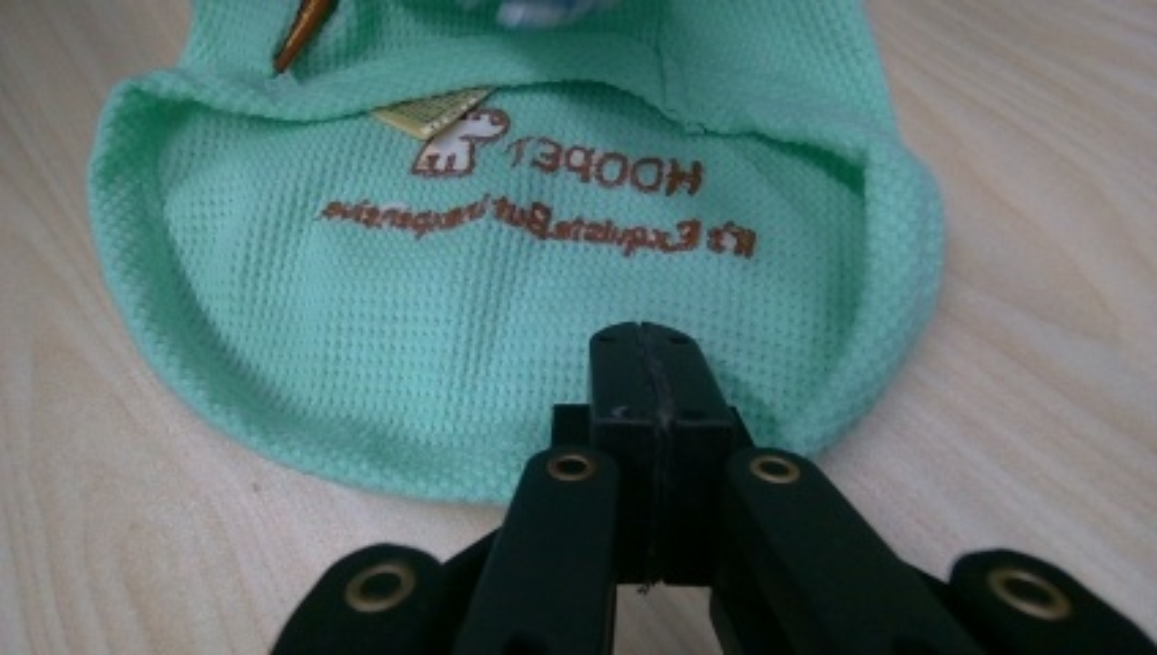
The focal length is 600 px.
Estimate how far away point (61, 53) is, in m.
0.174
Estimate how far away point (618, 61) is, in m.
0.129
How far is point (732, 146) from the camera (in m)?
0.115
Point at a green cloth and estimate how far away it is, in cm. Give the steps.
Position in the image: (367, 293)
Edges: (99, 251), (940, 251)
Apparent size = 940 - 99 = 841 px
Actual size ≈ 15.0 cm
Distance = focal length × actual size / apparent size = 600 × 15.0 / 841 = 10.7 cm
